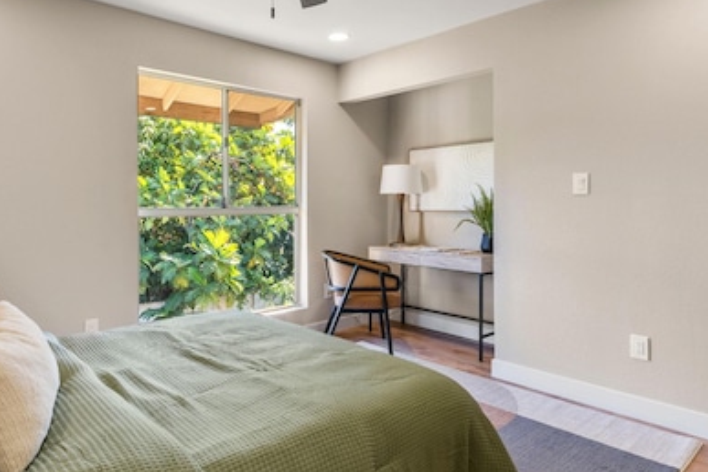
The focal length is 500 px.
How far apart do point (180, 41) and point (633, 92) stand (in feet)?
9.26

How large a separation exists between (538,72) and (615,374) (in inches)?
72.5

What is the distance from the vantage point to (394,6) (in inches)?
124

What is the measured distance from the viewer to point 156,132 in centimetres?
333

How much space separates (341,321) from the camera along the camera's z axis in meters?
4.67

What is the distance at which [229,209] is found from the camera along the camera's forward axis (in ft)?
12.4

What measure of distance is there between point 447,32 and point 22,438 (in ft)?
11.7

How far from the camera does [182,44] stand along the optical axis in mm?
3287

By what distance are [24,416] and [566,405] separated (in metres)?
2.93

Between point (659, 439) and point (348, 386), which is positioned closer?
point (348, 386)

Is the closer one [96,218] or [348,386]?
[348,386]

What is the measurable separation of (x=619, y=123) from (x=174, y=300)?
304 centimetres

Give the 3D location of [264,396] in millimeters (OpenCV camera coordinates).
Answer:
(-279, 475, 1519)

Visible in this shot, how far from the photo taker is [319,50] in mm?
4045

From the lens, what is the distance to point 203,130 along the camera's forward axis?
3.64 metres

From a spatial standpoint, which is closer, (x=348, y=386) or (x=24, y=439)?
(x=24, y=439)

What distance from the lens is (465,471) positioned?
5.47ft

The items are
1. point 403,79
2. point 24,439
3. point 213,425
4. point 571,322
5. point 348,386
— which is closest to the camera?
point 24,439

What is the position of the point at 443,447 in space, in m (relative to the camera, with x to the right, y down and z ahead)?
(0.25, 0.62, 1.60)

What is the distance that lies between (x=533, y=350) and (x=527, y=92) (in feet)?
5.43

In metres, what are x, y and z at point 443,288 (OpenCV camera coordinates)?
(0.77, 0.45, 4.73)

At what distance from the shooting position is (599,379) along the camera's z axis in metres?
3.20

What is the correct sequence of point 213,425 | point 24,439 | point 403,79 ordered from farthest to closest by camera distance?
point 403,79
point 213,425
point 24,439
